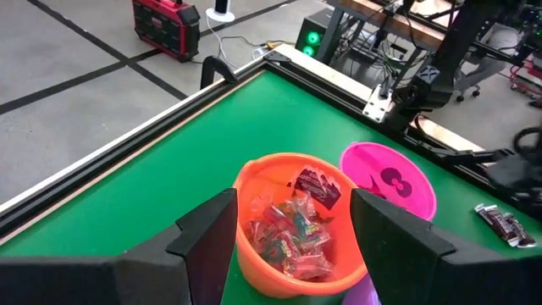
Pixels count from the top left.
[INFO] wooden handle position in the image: Not in the image.
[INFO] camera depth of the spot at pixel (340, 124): 651 millimeters.
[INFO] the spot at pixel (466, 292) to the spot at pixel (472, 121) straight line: 3369 millimeters.
